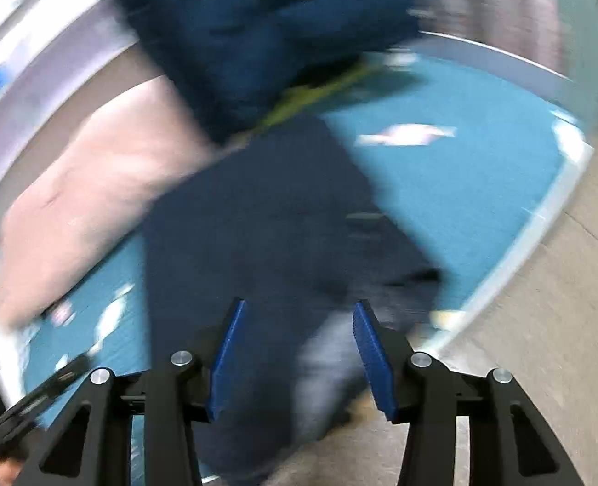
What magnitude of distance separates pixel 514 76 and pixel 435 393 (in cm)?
76.5

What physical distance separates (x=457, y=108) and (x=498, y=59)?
0.234 meters

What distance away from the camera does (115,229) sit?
57.2cm

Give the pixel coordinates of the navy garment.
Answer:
(270, 230)

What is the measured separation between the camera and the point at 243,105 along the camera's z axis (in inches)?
17.08

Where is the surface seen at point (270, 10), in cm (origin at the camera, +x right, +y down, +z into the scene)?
(-5.1, -41.1, 37.4)

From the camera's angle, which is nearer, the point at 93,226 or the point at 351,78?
the point at 93,226

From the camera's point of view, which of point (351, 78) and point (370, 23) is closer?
point (370, 23)

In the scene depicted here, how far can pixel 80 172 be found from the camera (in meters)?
0.505

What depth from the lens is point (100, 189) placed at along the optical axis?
0.511 m

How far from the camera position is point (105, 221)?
54.4cm

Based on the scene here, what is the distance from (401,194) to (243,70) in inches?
12.84

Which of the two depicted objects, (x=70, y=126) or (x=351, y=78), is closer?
(x=351, y=78)

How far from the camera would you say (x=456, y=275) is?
32.1cm

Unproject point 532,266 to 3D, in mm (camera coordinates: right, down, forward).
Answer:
(315, 34, 285)

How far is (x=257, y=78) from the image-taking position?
423 millimetres

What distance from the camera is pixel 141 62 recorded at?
2.565 feet

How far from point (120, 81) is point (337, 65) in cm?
81.0
